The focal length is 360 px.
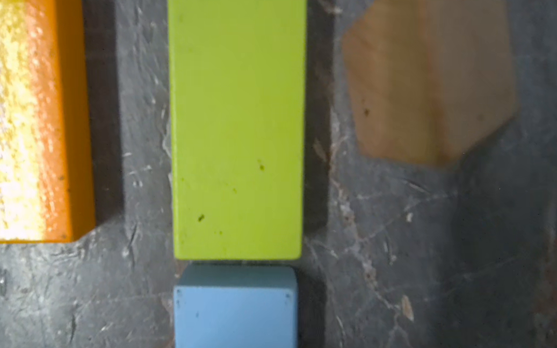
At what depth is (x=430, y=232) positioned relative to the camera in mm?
101

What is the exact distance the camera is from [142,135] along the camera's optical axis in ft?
0.296

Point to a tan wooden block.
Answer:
(431, 65)

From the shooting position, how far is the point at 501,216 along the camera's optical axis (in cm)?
10.3

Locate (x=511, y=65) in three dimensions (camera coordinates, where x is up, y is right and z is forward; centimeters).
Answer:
(2.5, 5.7, 10.0)

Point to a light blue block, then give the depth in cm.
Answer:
[235, 326], 8.0 cm

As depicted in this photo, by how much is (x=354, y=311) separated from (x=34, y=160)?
0.290ft

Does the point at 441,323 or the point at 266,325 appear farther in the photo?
the point at 441,323

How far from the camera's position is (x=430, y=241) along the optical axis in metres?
0.102

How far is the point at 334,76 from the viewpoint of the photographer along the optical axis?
0.095 m

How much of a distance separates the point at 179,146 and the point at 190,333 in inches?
1.56

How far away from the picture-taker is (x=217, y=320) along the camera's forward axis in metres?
0.079

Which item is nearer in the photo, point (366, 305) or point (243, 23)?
point (243, 23)

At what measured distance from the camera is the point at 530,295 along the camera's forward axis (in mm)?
106

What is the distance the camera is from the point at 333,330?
10.1cm

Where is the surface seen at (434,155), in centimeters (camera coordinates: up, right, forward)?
(0.4, 3.9, 9.9)

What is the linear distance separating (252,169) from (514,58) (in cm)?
7.1

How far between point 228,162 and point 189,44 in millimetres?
25

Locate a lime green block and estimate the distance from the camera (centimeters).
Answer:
(238, 109), 7.8 centimeters
